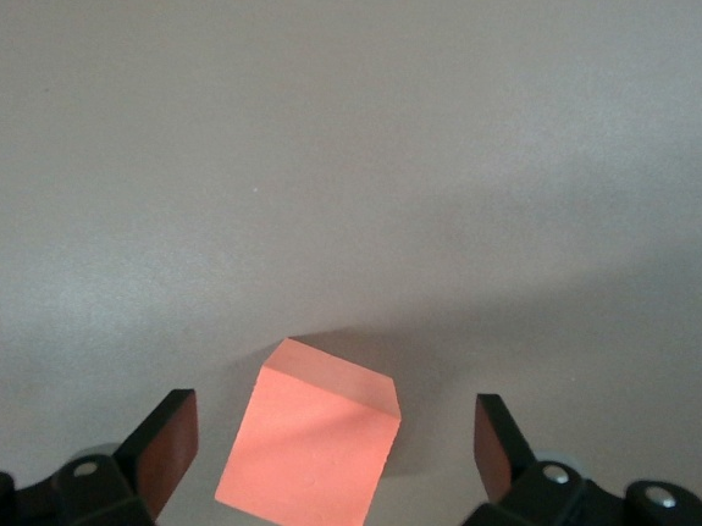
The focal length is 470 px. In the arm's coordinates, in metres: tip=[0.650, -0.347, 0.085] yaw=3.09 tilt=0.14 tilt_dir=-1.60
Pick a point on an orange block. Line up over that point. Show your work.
Orange block: pixel (311, 447)
Going straight down, the gripper lands at: (343, 387)
Gap right in the picture ≈ -0.013 m
Gap up in the picture ≈ -0.023 m
Picture right, in the arm's axes = (cos(yaw), sin(yaw)) = (cos(3.09), sin(3.09)) = (-0.999, 0.052)
Picture up, in the arm's axes = (-sin(yaw), cos(yaw)) = (-0.052, -0.999)
Move = gap right * picture right + gap up * picture up = -0.013 * (-0.999, 0.052) + (-0.023) * (-0.052, -0.999) = (0.014, 0.022) m
Goal = tip + move = (0.650, -0.347) + (0.014, 0.022) = (0.664, -0.325) m
Distance to move = sqrt(0.014^2 + 0.022^2) = 0.026 m
Already lined up (within 0.02 m)? 0.026 >= 0.02, so no
